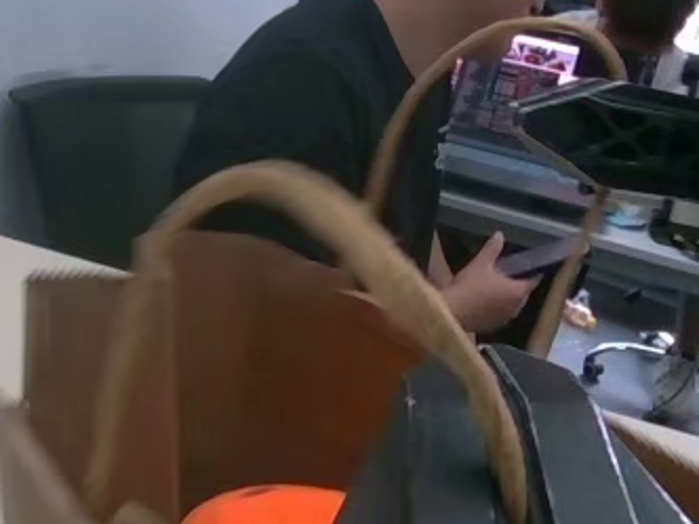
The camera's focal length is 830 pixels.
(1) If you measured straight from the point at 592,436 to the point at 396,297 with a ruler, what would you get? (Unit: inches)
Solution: approximately 0.8 in
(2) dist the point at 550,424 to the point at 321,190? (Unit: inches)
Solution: approximately 1.3 in
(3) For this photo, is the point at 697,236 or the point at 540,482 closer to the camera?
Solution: the point at 540,482
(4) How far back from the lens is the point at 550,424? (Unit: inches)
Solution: approximately 2.8 in
